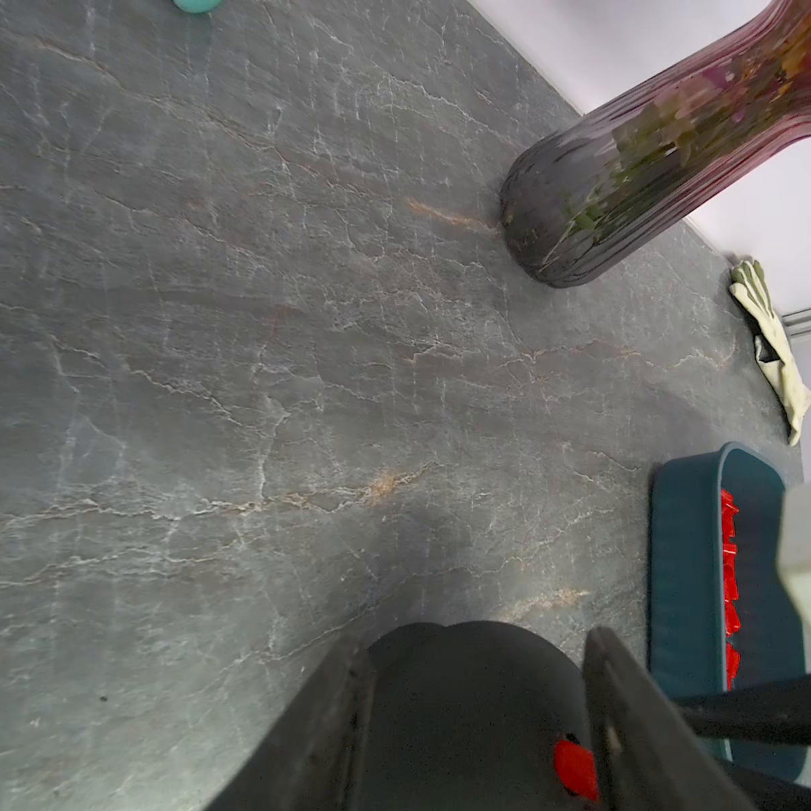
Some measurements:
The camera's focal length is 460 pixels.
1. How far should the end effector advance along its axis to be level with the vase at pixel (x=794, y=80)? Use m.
about 0.19 m
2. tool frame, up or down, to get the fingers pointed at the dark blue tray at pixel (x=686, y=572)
down
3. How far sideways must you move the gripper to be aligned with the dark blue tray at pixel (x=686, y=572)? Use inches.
right by 7 in
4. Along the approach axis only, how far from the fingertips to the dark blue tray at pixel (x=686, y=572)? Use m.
about 0.20 m
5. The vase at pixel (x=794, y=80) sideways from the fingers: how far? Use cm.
right by 15 cm
